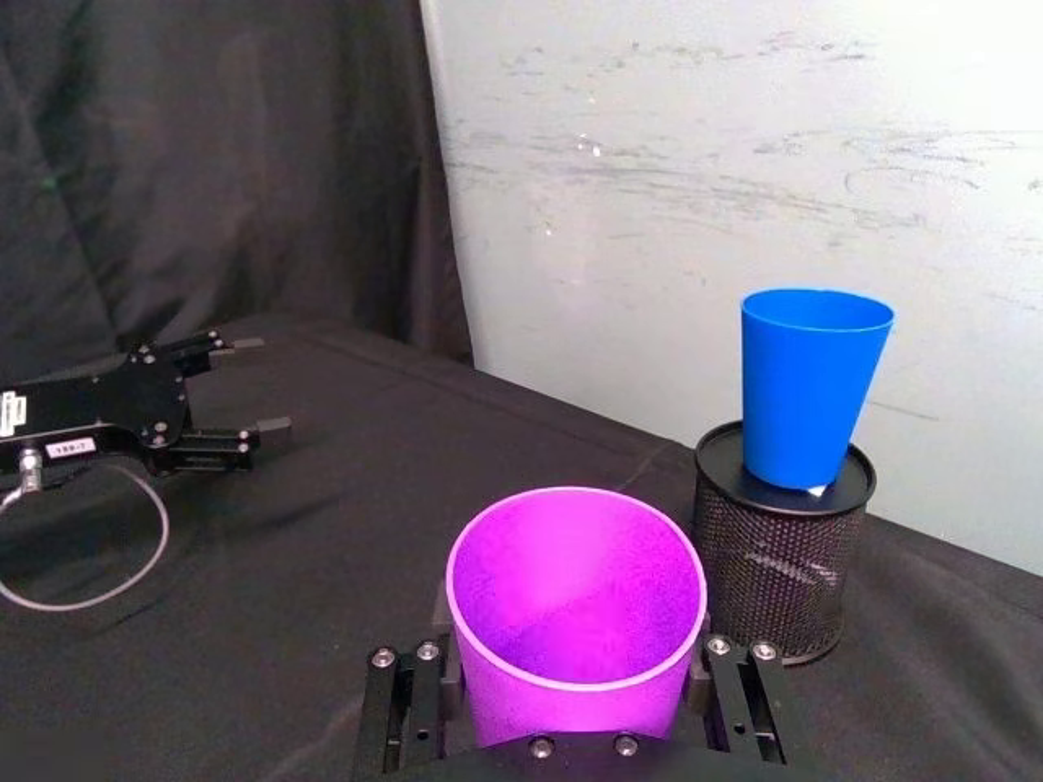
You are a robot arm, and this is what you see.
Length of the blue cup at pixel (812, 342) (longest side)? 9.5 cm
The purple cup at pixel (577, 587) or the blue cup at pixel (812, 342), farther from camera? the blue cup
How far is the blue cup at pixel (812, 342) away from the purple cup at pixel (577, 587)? 15.8 cm
